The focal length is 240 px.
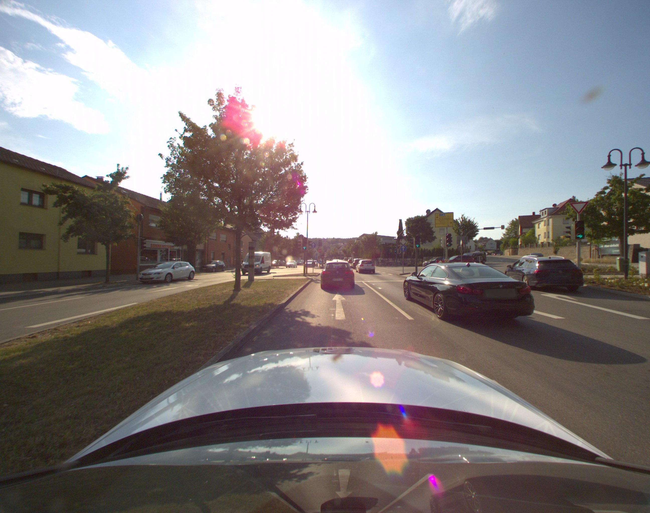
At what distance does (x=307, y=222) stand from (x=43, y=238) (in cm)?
1878

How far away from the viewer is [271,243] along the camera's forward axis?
54.5 metres

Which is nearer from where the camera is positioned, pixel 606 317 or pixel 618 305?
pixel 606 317

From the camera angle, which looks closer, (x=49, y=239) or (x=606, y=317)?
(x=606, y=317)

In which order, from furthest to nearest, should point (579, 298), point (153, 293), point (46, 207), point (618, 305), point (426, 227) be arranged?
point (426, 227) → point (46, 207) → point (153, 293) → point (579, 298) → point (618, 305)

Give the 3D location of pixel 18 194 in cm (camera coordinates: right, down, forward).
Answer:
(-1906, -365, 1490)

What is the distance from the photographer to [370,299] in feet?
29.9

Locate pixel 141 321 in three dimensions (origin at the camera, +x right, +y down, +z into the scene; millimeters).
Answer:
(-4423, 1538, 5708)

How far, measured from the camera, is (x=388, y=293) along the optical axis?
415 inches

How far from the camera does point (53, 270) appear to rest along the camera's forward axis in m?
16.8

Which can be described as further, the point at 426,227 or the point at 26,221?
the point at 426,227

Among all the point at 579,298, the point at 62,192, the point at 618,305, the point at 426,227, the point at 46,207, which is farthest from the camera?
the point at 426,227

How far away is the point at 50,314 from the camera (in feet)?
23.2

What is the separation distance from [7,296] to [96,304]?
655 centimetres

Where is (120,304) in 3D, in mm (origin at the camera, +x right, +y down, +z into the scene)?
(-7395, 1725, 8608)

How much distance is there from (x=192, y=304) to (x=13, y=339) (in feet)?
11.6

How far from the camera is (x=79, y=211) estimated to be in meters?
13.7

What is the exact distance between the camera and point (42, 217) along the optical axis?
1617 cm

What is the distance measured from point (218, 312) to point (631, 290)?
14193 mm

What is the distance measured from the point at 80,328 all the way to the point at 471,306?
327 inches

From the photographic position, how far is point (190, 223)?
2451 cm

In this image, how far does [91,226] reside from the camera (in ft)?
50.3

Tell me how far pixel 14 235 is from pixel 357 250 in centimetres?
6715
